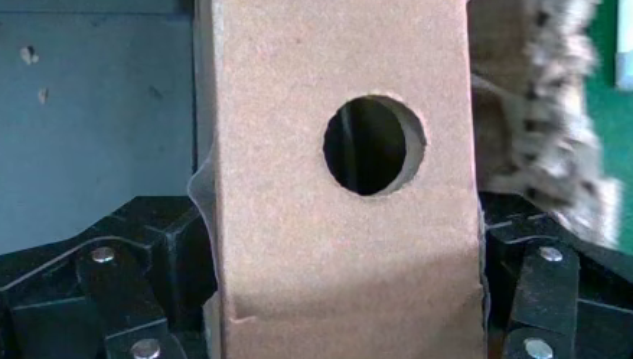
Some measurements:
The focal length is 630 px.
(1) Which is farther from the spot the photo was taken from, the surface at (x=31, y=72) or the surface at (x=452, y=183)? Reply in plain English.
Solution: The surface at (x=31, y=72) is deeper.
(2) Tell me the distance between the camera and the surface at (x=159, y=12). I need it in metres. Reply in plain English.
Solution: Approximately 0.325 meters.
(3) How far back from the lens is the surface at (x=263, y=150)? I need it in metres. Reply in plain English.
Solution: About 0.117 meters.
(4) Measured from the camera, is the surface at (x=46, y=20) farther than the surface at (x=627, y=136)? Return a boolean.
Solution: False
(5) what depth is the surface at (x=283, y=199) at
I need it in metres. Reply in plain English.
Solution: I'd estimate 0.119 meters.
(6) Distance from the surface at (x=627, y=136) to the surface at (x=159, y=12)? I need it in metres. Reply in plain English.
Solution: The distance is about 0.291 meters.
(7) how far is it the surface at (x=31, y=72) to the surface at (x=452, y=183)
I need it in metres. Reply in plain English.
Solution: The distance is about 0.271 meters.
